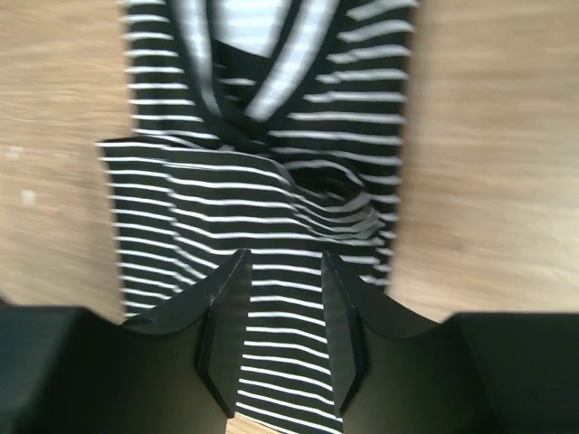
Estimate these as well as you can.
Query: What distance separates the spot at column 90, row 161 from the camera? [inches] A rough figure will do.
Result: 11 in
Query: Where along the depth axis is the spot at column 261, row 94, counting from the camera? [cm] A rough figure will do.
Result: 19 cm
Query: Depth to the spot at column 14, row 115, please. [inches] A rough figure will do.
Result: 12 in
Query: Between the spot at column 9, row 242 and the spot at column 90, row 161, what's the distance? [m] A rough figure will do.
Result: 0.17 m
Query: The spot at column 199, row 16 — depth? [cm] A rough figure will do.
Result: 19 cm
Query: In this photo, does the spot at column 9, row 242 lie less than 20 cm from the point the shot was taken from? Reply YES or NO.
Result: NO
